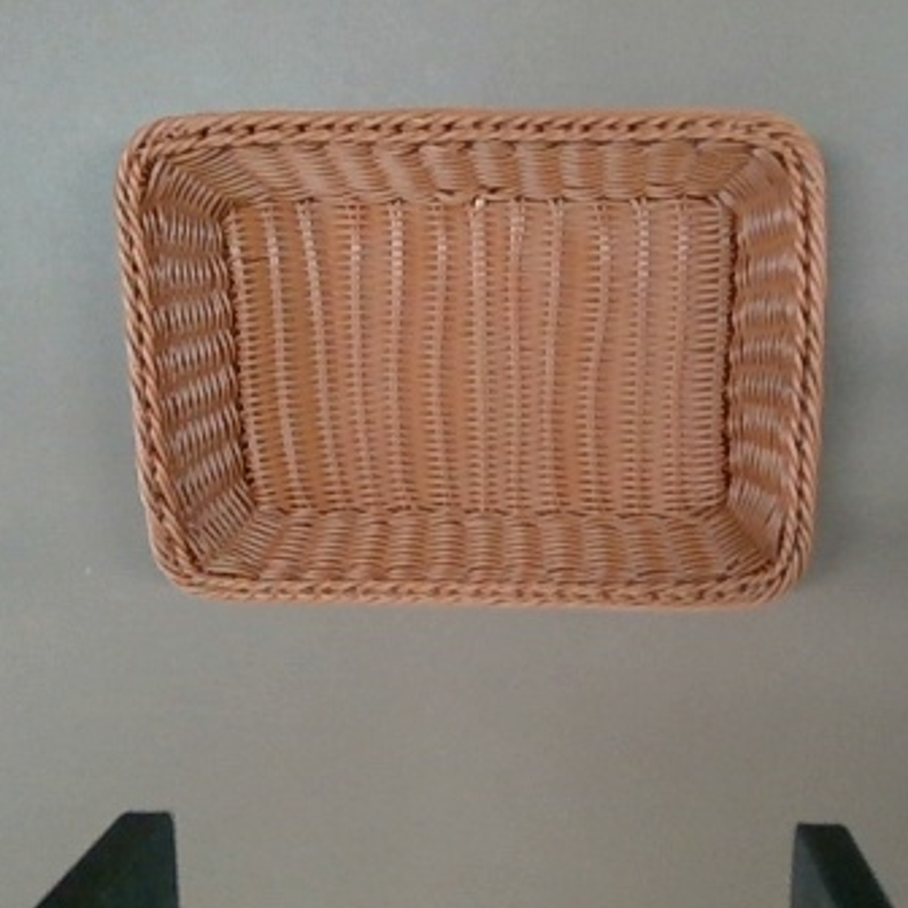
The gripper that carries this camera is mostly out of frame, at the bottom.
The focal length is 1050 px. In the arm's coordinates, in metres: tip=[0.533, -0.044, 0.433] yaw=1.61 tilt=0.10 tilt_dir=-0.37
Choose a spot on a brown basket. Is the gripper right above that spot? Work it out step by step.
Brown basket: pixel (463, 358)
Spot straight below the gripper: (563, 456)
Offset right in the image ≈ -0.055 m
Offset up in the image ≈ 0.056 m
Image right, in the arm's axes = (cos(yaw), sin(yaw)) = (cos(1.61), sin(1.61)) = (-0.039, 0.999)
Image up, in the arm's axes = (-sin(yaw), cos(yaw)) = (-0.999, -0.039)
Move = offset right × image right + offset up × image up = -0.055 × (-0.039, 0.999) + 0.056 × (-0.999, -0.039) = (-0.054, -0.057) m
Target = tip + move = (0.533, -0.044) + (-0.054, -0.057) = (0.479, -0.101) m
Length of the move = √((-0.054)² + (-0.057)²) = 0.079 m
Lined up (within 0.02 m)? 0.079 ≥ 0.02, so no
